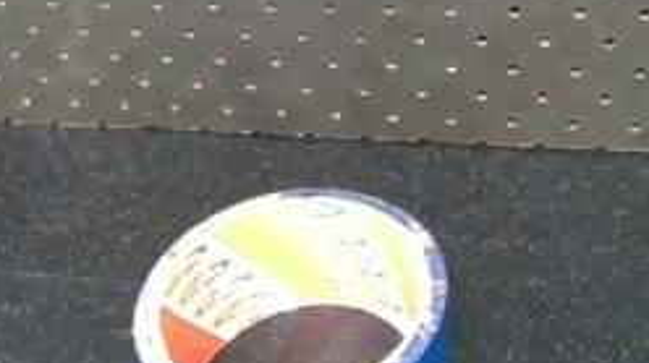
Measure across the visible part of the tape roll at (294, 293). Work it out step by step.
True size ≈ 8.6 cm
Edge pixels: (140, 357), (448, 357)
Size in the image = 448 - 140 = 308 px
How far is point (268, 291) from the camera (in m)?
0.30
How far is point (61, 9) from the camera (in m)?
0.39
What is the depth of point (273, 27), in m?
0.38
